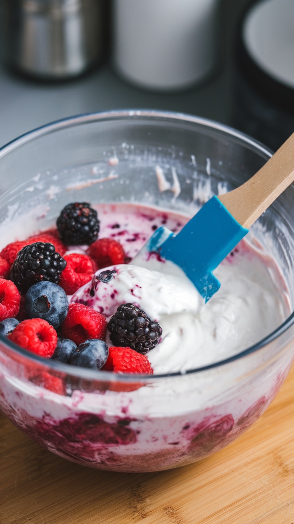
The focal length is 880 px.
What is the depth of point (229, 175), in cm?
46.0
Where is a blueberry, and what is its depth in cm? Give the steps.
Location: (46, 302)
Edge pixels: (28, 290), (65, 316)
Span in pixels = sqrt((65 - 28)^2 + (316 - 290)^2) = 45 px
True span: about 1.9 cm
Distance = focal length * true span / span in pixels = 880 * 1.9 / 45 = 37.2 cm
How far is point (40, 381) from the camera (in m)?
0.335
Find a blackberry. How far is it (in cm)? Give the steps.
Location: (36, 265)
Edge pixels: (10, 278), (60, 255)
Span in pixels = sqrt((60 - 10)^2 + (278 - 255)^2) = 55 px
True span: about 2.4 cm
Distance = focal length * true span / span in pixels = 880 * 2.4 / 55 = 38.4 cm
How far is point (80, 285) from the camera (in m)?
0.410
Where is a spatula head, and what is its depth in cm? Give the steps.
Location: (200, 245)
Edge pixels: (163, 270), (233, 218)
Span in pixels = sqrt((233 - 163)^2 + (270 - 218)^2) = 87 px
True span: about 4.0 cm
Distance = focal length * true span / span in pixels = 880 * 4.0 / 87 = 40.5 cm
